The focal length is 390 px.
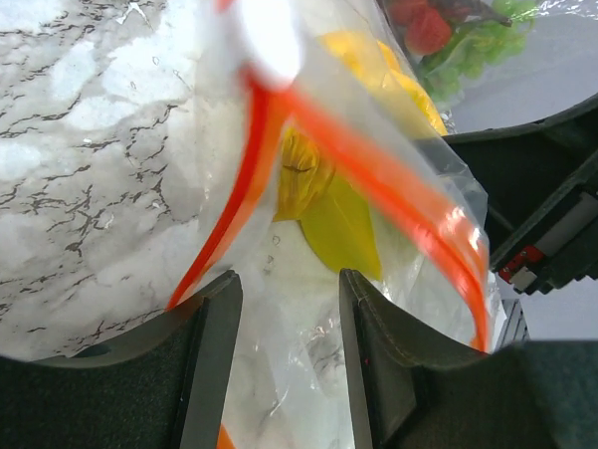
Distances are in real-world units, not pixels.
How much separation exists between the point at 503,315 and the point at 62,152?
1.801 ft

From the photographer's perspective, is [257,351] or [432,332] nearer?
[432,332]

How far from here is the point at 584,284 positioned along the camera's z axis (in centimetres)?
51.4

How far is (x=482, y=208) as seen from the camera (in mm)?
169

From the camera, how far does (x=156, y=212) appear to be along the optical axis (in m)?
0.166

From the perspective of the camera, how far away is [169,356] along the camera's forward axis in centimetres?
7.2

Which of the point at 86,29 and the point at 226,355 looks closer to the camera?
the point at 226,355

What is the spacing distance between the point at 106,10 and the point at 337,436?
24.9 centimetres

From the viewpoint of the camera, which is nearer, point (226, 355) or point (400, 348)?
point (400, 348)

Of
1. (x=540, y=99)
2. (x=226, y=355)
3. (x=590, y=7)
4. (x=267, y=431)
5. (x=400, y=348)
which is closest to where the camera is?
(x=400, y=348)

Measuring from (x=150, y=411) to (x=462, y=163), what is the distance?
0.158 metres

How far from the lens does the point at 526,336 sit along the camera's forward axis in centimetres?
58.2

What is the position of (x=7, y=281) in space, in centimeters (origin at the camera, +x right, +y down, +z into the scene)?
(-9.2, 1.8, 12.4)

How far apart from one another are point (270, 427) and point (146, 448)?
0.472 ft

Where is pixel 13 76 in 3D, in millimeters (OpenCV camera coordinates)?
(-97, -50, 134)

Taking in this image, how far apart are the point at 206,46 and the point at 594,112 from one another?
0.570 feet

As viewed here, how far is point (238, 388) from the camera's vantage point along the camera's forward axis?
0.601 feet

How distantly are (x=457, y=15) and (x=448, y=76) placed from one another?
53mm

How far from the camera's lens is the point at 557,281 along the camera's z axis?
154 millimetres

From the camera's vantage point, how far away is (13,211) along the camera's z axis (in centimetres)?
12.8

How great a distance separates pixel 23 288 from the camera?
127 millimetres

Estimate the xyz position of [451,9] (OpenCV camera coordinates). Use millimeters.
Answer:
(135, -190, 341)

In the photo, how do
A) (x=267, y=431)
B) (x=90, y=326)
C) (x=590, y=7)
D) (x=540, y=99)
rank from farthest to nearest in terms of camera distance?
(x=540, y=99)
(x=590, y=7)
(x=267, y=431)
(x=90, y=326)
